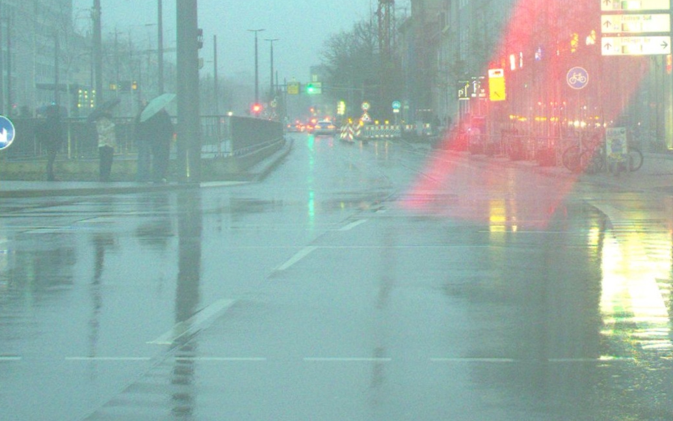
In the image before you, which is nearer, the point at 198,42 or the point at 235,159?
the point at 198,42

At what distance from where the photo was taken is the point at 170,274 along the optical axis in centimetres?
3996

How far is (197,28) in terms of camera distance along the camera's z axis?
150 feet

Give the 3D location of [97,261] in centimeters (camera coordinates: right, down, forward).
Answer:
(-424, 90, 3984)

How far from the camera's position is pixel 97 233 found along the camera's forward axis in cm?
3982

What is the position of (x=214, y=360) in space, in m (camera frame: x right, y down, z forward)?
(-0.70, 0.86, 12.94)

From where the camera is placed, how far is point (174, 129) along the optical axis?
1761 inches

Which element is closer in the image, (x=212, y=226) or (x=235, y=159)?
(x=212, y=226)

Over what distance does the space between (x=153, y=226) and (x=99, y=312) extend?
5.84 feet

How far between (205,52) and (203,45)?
0.61ft

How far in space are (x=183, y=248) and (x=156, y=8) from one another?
259 inches

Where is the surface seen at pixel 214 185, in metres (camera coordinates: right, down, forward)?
(-2.36, -0.48, 43.60)

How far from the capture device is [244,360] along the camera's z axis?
13.0m

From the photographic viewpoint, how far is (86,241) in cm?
3984

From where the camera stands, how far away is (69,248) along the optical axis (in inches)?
1568

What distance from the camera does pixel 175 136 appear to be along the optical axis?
44726mm

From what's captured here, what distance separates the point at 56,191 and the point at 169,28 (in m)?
3.49

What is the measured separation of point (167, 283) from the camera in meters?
39.9

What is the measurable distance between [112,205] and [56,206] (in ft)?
3.21

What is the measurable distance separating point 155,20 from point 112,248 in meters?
4.10
